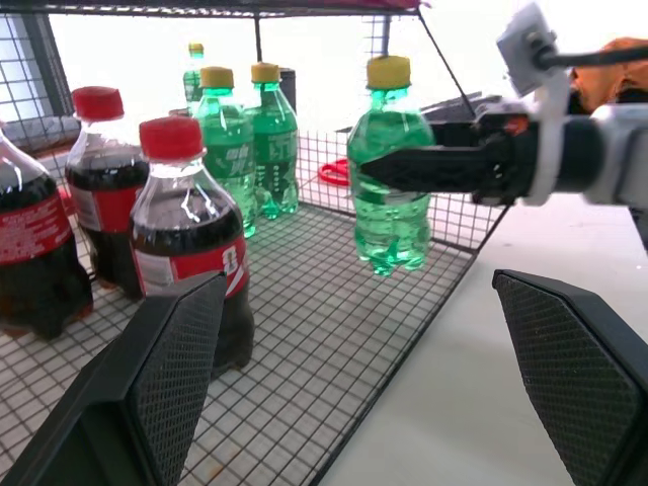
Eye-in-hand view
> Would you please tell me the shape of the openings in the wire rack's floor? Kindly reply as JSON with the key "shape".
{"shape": "square"}
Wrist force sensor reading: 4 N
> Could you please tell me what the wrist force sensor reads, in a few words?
4 N
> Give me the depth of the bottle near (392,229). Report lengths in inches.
11.6 inches
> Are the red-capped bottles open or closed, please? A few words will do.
Closed, with caps on
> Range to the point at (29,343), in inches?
10.9 inches
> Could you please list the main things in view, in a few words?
Soda bottles, wire rack, robot grippers, white table
